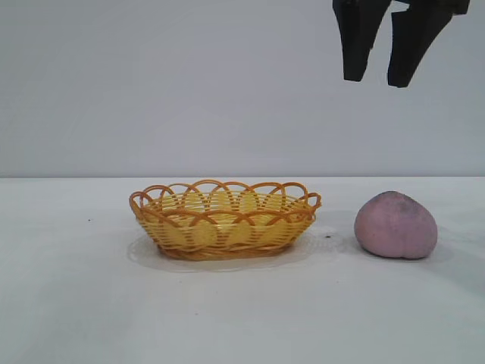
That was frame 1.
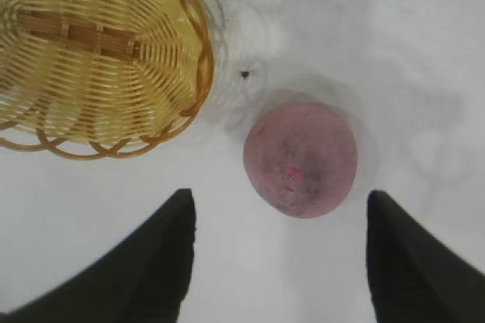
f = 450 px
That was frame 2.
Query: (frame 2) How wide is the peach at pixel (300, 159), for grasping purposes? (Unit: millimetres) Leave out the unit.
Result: 63
